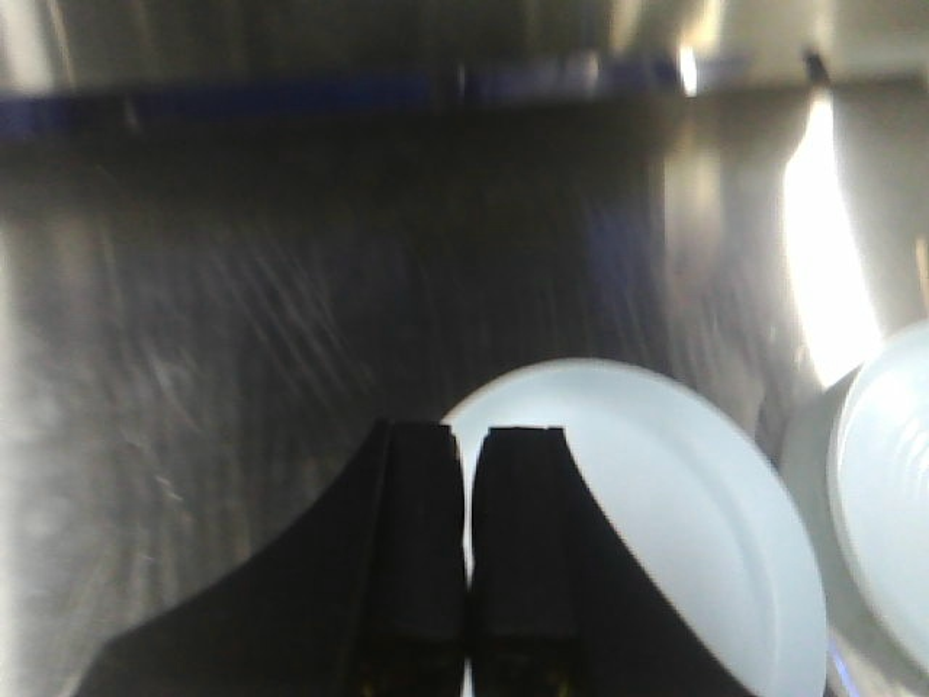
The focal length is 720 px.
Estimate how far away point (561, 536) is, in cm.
8.8
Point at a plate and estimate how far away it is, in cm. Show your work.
Pixel: (688, 492)
Opposite edges: (493, 380), (823, 612)
Apparent size = sqrt((823 - 493)**2 + (612 - 380)**2) = 403 px
Physical size ~ 16.6 cm
Distance = focal length * physical size / apparent size = 720 * 16.6 / 403 = 29.7 cm
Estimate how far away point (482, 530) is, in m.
0.090
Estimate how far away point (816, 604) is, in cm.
30.1
